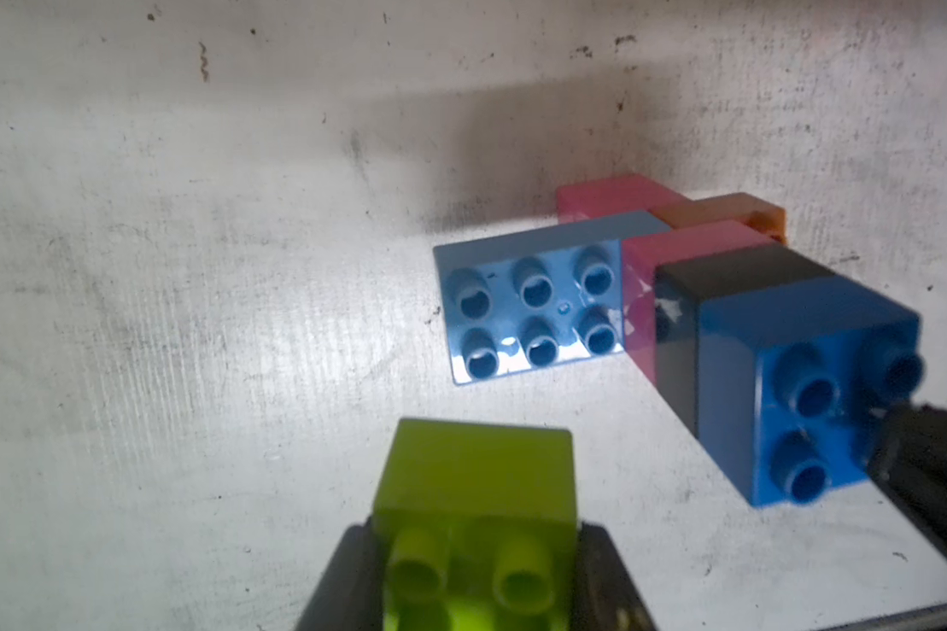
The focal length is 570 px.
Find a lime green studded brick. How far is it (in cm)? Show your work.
Location: (476, 492)
Edges: (382, 545), (573, 559)
Span in the image = √((573 − 382)² + (559 − 545)²) = 192 px
Physical span ≈ 2.9 cm
Depth = focal length × physical span ÷ span in the image = 570 × 2.9 ÷ 192 = 8.6 cm
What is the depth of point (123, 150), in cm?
17.5
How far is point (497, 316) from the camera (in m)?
0.148
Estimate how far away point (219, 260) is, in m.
0.189
